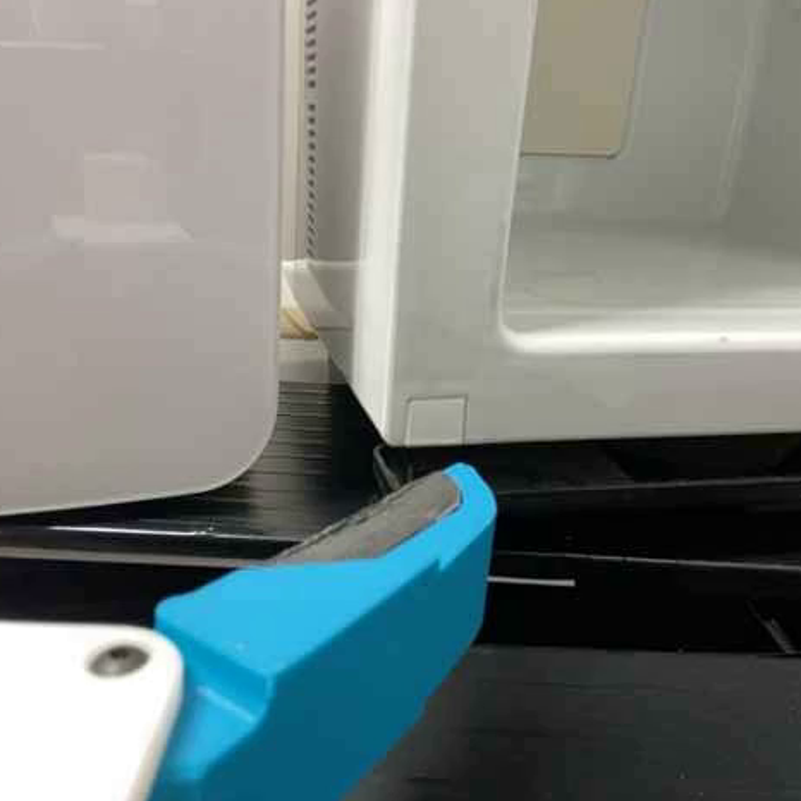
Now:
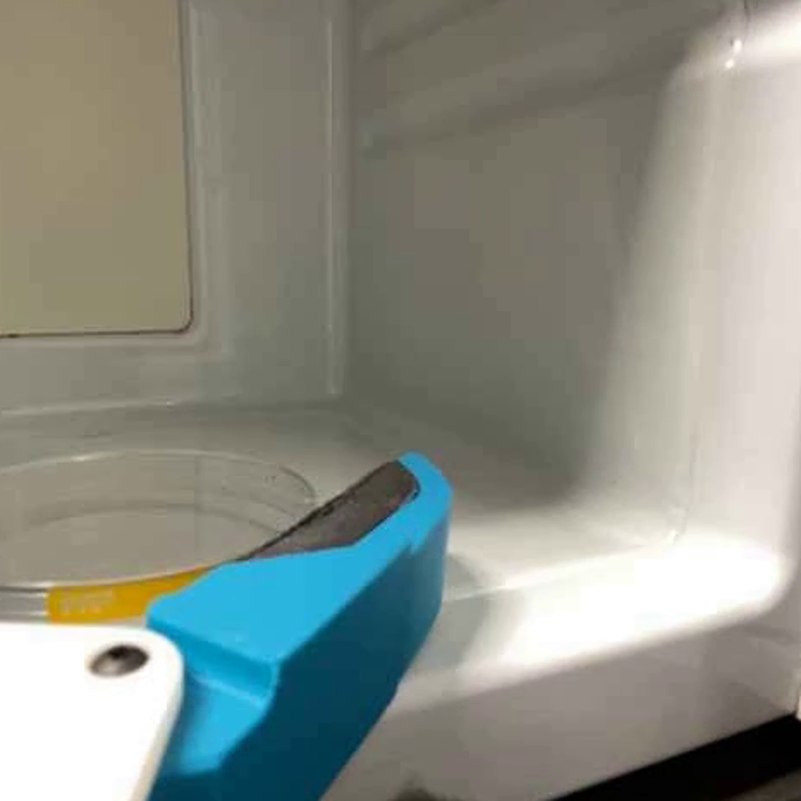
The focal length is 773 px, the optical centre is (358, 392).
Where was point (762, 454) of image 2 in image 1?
out of view
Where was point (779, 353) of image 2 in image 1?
out of view
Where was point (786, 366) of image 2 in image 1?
out of view
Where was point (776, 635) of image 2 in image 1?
out of view
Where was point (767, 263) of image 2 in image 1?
out of view
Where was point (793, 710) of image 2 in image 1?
out of view
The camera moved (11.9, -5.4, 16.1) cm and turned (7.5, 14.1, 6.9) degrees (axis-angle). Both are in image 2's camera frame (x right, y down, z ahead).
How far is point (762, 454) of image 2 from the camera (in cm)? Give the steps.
In image 1: out of view, so can't triangulate
Depth by eye ≈ 18.0 cm
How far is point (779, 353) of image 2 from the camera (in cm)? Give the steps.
In image 1: out of view, so can't triangulate
Depth by eye ≈ 17.5 cm
